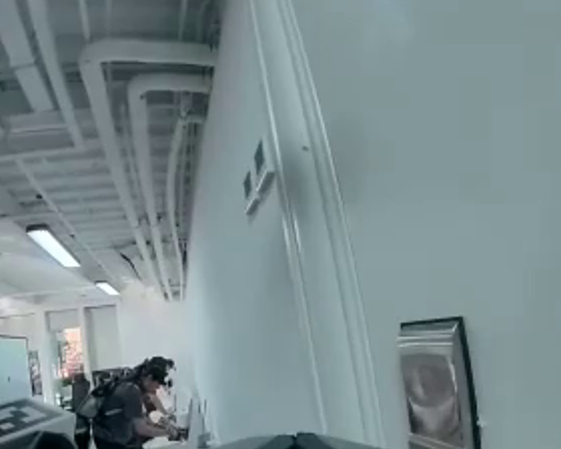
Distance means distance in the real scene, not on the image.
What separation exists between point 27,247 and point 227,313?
255.6 centimetres

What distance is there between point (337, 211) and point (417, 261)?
0.454ft

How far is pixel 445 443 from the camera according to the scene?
18.1 centimetres

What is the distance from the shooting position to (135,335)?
3.013 meters

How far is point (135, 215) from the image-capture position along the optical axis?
220.9 cm

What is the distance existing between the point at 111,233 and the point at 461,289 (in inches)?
119.36

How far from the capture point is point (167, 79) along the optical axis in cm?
121.3

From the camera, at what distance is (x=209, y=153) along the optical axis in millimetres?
1332

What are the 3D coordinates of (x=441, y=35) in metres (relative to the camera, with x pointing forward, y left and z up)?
(0.211, -0.122, 0.155)

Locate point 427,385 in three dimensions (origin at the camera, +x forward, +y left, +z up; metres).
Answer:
(0.211, -0.124, -0.131)

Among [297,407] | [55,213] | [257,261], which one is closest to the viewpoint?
[297,407]

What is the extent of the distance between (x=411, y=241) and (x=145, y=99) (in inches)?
54.42

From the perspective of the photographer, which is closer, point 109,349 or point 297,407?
point 297,407

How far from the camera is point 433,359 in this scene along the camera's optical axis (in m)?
0.209

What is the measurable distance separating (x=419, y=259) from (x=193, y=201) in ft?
6.620

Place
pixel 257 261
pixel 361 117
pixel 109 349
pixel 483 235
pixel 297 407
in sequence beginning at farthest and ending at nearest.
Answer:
1. pixel 109 349
2. pixel 257 261
3. pixel 297 407
4. pixel 361 117
5. pixel 483 235

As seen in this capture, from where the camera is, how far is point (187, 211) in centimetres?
233.5

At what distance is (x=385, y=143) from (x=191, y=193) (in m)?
1.989

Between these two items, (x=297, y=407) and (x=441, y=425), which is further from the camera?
(x=297, y=407)

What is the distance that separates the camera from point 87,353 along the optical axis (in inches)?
112.78

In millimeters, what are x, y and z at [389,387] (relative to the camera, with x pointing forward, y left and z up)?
(267, -113, -164)

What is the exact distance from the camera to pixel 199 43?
113.2 centimetres

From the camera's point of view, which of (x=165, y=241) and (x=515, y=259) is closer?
(x=515, y=259)
